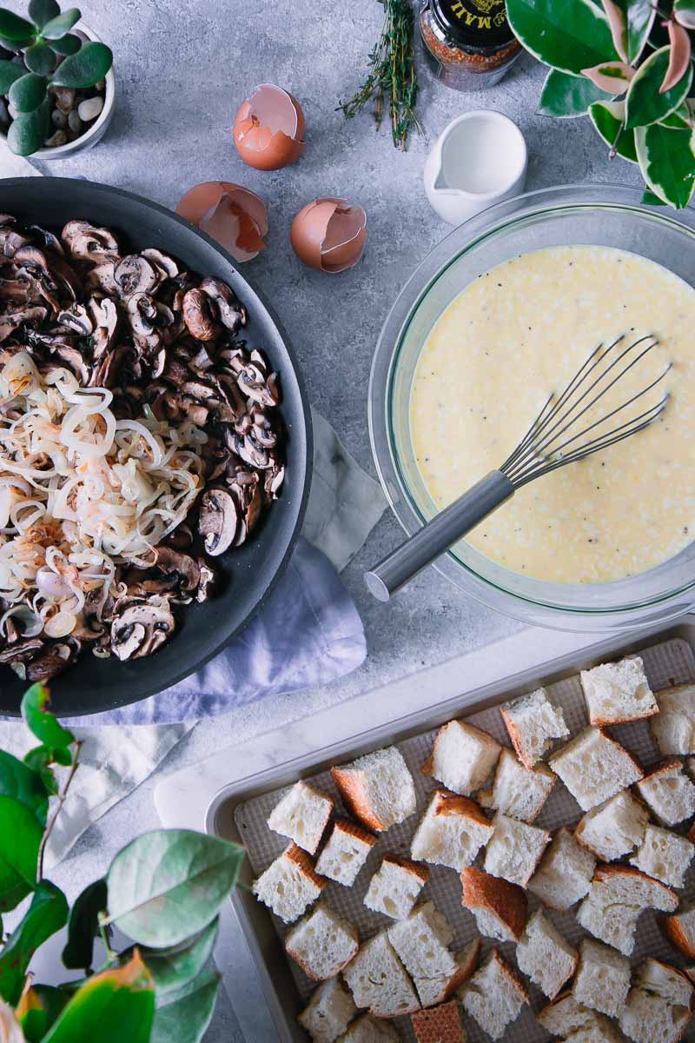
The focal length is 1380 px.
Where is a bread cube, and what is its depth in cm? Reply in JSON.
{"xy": [622, 904], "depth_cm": 83.9}
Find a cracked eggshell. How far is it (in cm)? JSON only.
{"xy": [228, 215], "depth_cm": 81.4}
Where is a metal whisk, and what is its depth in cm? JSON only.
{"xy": [532, 457], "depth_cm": 78.9}
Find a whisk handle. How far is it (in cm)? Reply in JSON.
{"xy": [438, 535], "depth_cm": 71.5}
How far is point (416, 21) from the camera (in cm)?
83.4
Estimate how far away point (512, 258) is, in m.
0.808
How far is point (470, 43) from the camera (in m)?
0.790
